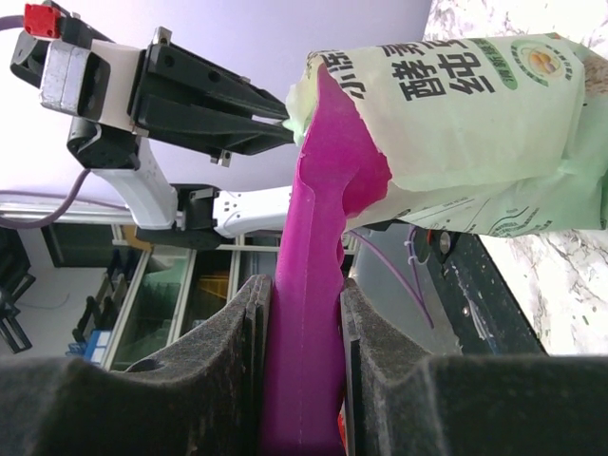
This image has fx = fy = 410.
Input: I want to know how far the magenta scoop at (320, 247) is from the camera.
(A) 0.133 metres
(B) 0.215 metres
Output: (A) 0.133 metres
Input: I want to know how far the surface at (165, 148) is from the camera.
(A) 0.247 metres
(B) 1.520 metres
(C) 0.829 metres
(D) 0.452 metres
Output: (C) 0.829 metres
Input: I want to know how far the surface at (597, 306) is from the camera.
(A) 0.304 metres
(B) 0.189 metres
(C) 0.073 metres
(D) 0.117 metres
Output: (A) 0.304 metres
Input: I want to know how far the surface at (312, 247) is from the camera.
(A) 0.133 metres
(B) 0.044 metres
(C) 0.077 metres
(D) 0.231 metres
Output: (A) 0.133 metres
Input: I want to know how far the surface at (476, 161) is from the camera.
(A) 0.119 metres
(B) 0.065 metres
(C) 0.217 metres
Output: (C) 0.217 metres
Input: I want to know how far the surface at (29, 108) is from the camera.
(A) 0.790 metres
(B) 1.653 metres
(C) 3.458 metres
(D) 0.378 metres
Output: (A) 0.790 metres
